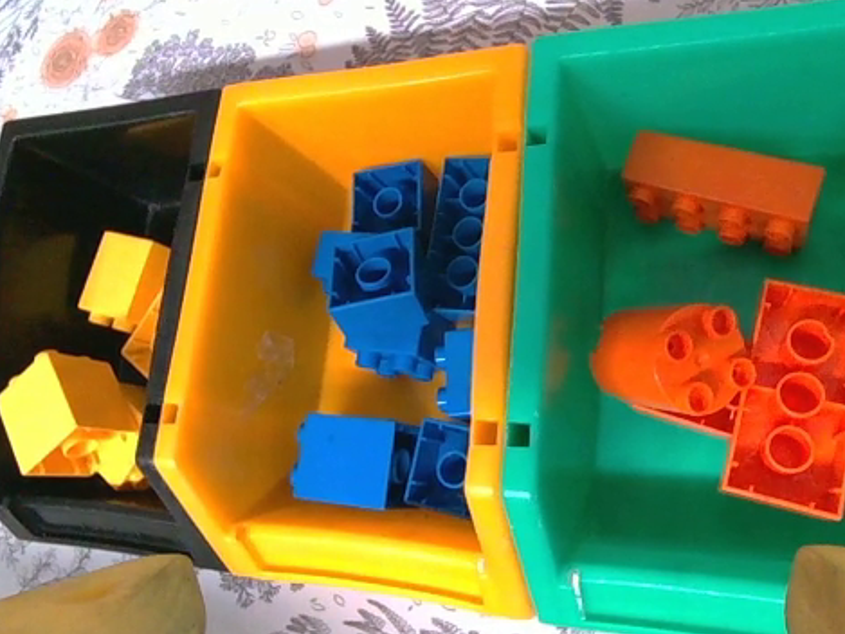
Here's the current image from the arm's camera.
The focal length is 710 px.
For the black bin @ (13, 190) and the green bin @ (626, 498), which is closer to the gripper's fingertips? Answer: the green bin
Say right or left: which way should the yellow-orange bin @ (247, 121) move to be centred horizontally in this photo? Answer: right
